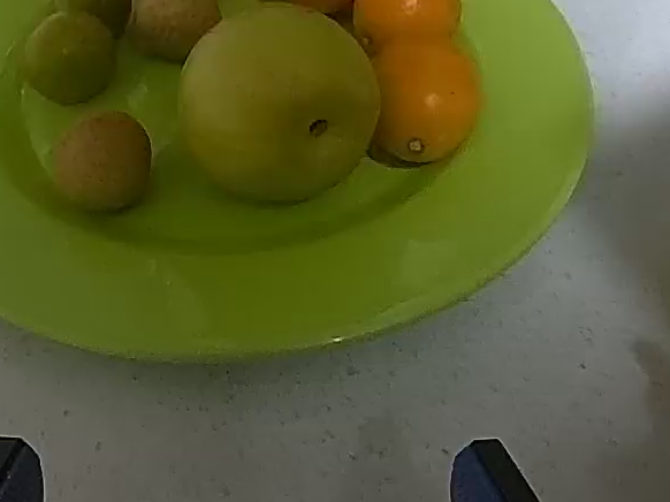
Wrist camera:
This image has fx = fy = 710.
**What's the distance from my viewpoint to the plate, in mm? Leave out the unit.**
178

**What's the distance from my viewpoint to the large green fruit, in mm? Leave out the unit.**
158

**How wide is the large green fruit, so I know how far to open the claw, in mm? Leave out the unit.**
49

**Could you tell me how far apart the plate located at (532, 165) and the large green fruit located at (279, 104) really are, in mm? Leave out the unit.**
72

